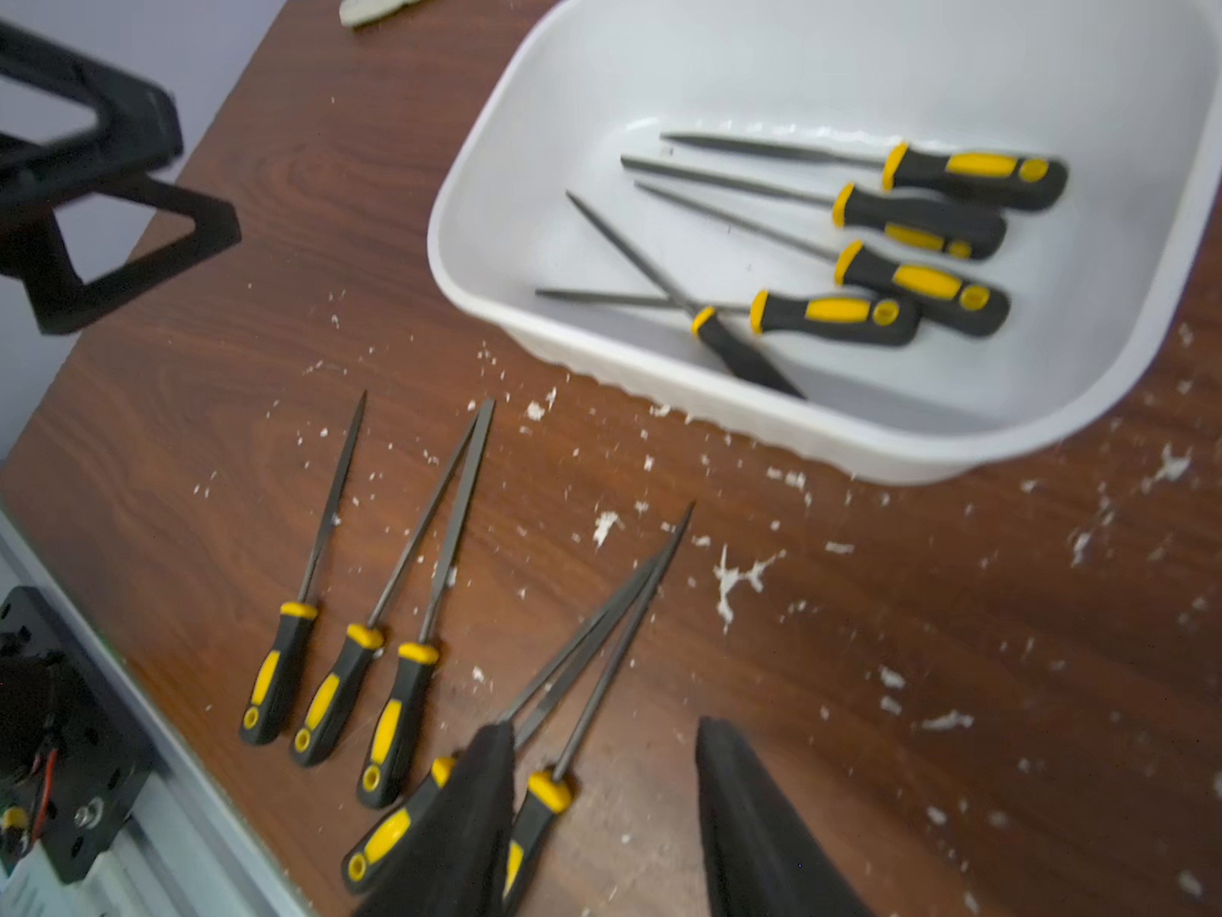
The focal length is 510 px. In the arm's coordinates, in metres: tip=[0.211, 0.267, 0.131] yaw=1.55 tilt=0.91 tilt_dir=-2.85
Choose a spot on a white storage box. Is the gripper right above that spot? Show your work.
White storage box: at (1107, 84)
Where the gripper would land: (695, 721)
Gap right in the image ~ 0.150 m
Gap up in the image ~ 0.174 m
Image right, in the arm's axes = (cos(yaw), sin(yaw)) = (cos(1.55), sin(1.55)) = (0.021, 1.000)
Image up, in the arm's axes = (-sin(yaw), cos(yaw)) = (-1.000, 0.021)
Move = gap right * image right + gap up * image up = 0.150 * (0.021, 1.000) + 0.174 * (-1.000, 0.021) = (-0.171, 0.154) m
Goal = tip + move = (0.211, 0.267) + (-0.171, 0.154) = (0.040, 0.421) m
Length of the move = sqrt((-0.171)**2 + 0.154**2) = 0.230 m
Lined up (within 0.02 m)? 0.230 >= 0.02, so no
